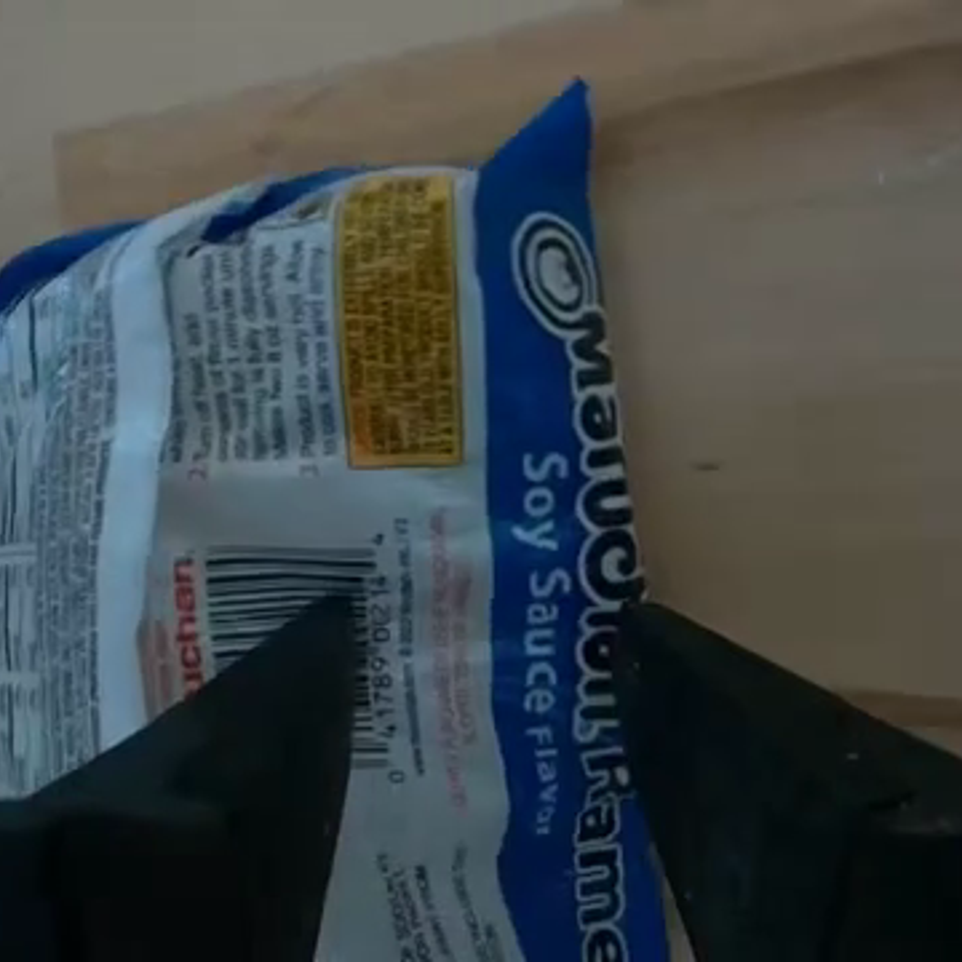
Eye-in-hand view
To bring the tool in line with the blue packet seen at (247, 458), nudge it left.
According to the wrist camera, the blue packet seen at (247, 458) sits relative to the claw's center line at 1.0 inches up.
